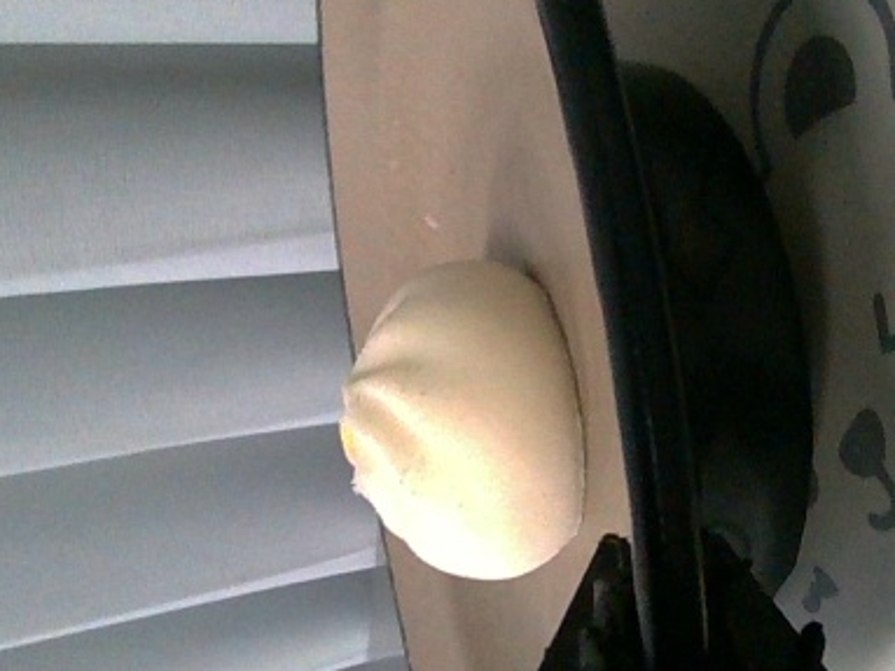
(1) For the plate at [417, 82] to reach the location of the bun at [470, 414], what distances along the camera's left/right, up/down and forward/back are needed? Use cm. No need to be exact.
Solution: right 2, down 7 and back 5
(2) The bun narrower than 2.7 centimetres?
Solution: No.
